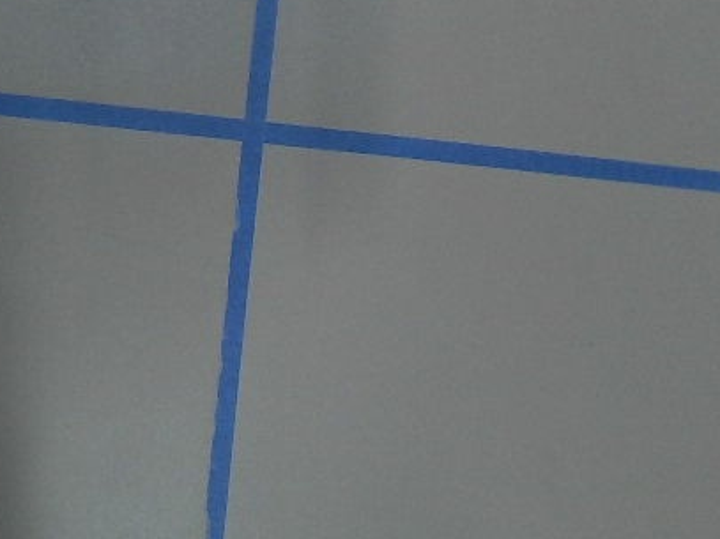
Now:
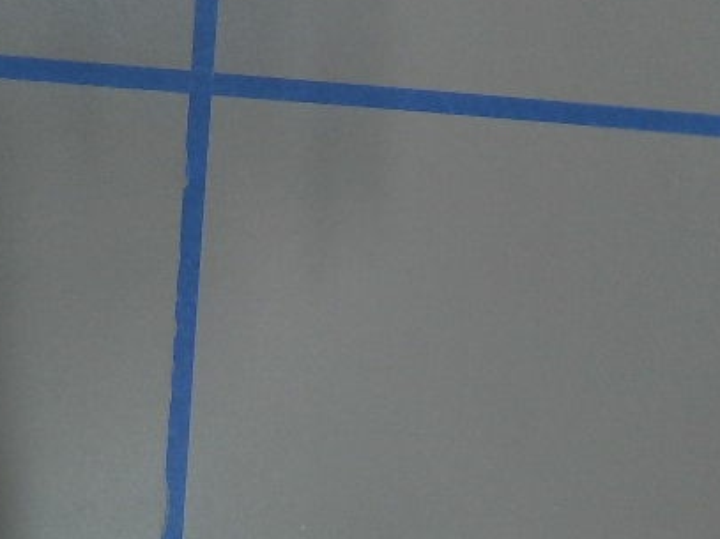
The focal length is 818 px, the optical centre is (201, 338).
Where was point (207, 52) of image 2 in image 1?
[261, 102]
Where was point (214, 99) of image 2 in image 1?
[267, 147]
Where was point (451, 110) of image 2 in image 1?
[492, 164]
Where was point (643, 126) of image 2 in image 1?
[674, 185]
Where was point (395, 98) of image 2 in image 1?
[438, 151]
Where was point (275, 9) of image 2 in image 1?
[326, 63]
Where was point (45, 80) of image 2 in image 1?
[104, 124]
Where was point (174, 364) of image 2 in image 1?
[218, 400]
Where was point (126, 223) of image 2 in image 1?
[177, 264]
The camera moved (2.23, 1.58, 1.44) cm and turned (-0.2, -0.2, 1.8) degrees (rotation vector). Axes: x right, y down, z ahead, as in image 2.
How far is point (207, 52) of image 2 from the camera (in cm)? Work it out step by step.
Match in image 1: (261, 102)
Lens distortion: small
Corrected for the turn = (261, 102) rotated by (0.2, 0.2, -1.8) degrees = (256, 97)
Shift in x = 256 − 207 = 49 px
Pixels from centre = 256 − 201 = 55 px
Depth = (focal length × move right − pixels from centre × move ahead) / shift = (818 × 2.23 − 55 × 1.44) / 49 = (1824.14 − 79.2) / 49 = 1744.94 / 49 = 35.6 cm
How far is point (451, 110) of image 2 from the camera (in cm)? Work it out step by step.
Match in image 1: (492, 164)
Lens distortion: small
Corrected for the turn = (492, 164) rotated by (0.2, 0.2, -1.8) degrees = (490, 152)
Shift in y = 152 − 110 = 42 px
Pixels from centre = 152 − 338 = -186 px
Depth = (focal length × move down − pixels from centre × move ahead) / shift = (818 × 1.58 − (-186) × 1.44) / 42 = (1292.44 − (-267.84)) / 42 = 1560.28 / 42 = 37.1 cm
